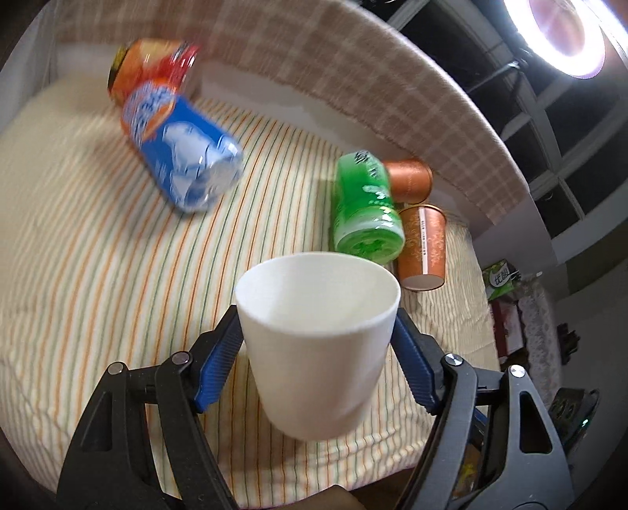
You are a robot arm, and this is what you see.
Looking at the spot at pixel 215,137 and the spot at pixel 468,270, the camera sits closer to the spot at pixel 215,137.
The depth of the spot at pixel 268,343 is three inches.
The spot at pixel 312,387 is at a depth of three inches.
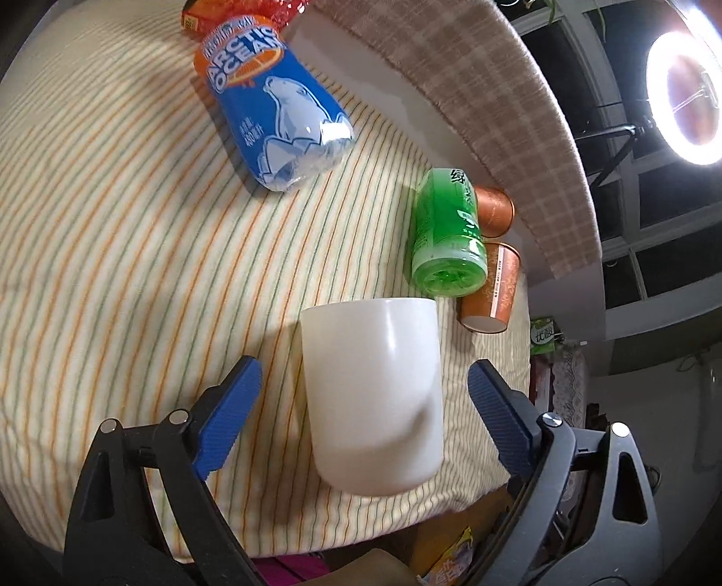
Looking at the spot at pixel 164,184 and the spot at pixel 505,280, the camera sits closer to the spot at pixel 164,184.
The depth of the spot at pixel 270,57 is five inches.
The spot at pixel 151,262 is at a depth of four inches.
